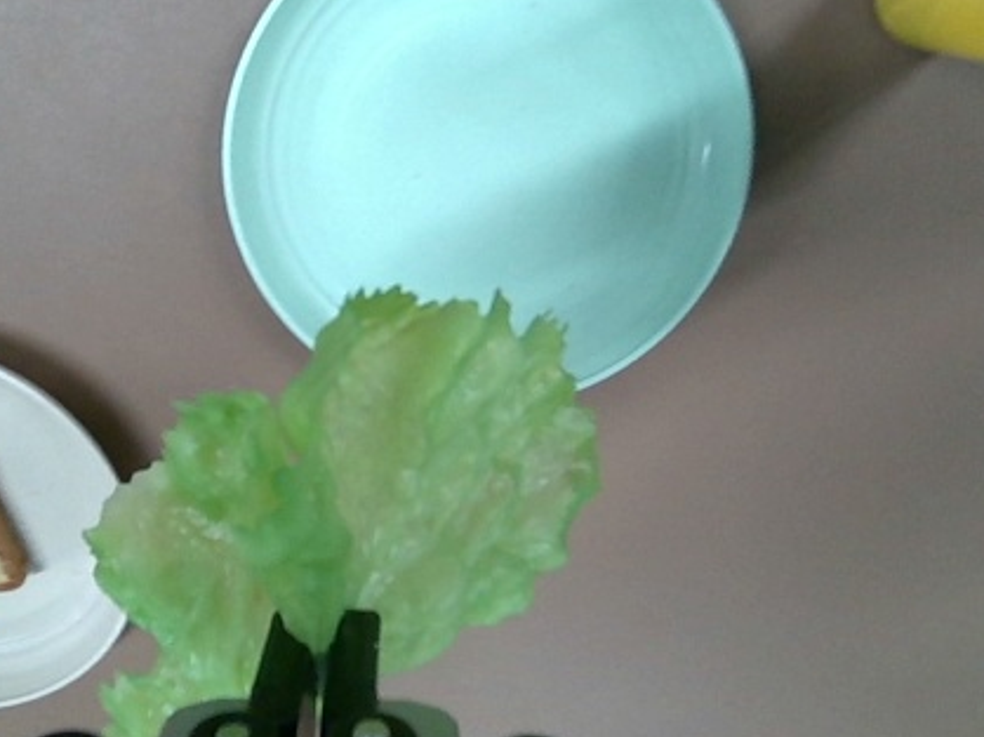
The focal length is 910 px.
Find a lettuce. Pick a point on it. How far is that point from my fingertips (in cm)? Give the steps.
Where the fingertips would meet: at (329, 667), depth: about 16.4 cm
Lettuce: at (417, 474), depth: about 16.5 cm
Forward = object depth - fingertip depth = 16.5 - 16.4 = 0.1 cm
Right of the fingertips: about 1.6 cm
Down from the fingertips: about -3.5 cm
Straight-line distance = sqrt(forward^2 + right^2 + down^2) = sqrt(0.1^2 + 1.6^2 + (-3.5)^2) = 3.8 cm
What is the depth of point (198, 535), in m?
0.164
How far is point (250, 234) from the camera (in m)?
0.355
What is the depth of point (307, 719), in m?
0.138
